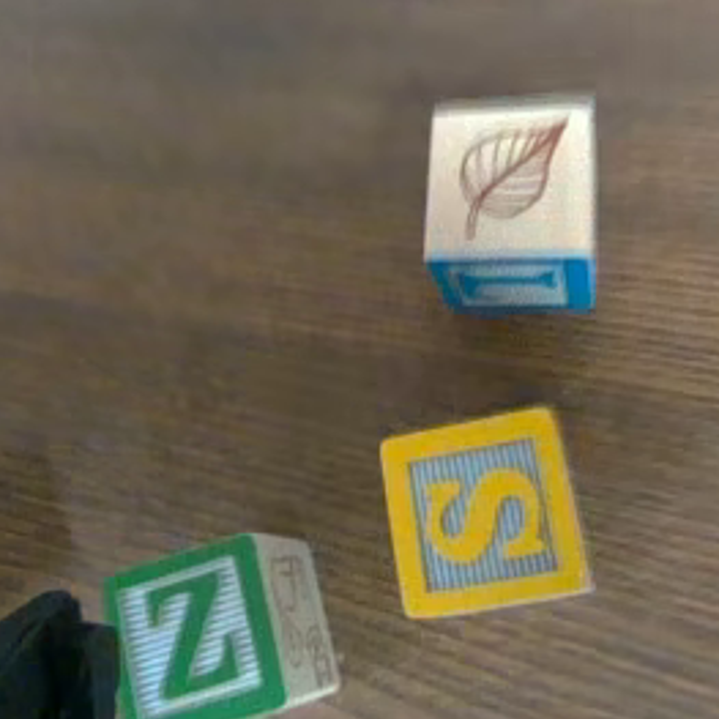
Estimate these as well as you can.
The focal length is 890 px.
The physical width of the yellow cube at pixel (479, 490) comes out to 3.1 centimetres.
The yellow cube at pixel (479, 490) lies at roughly 14.8 centimetres from the camera.
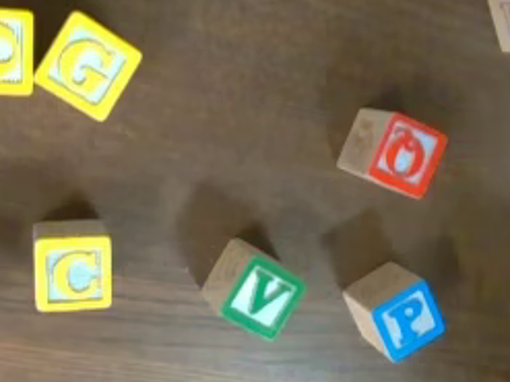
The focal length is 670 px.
The physical width of the green-bordered cube at pixel (257, 290) comes out to 3.9 centimetres.
The green-bordered cube at pixel (257, 290) lies at roughly 28.8 centimetres from the camera.
